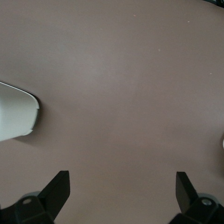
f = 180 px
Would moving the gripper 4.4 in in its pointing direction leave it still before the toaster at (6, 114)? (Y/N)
Y
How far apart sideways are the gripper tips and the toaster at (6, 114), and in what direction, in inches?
Left 11.7 in
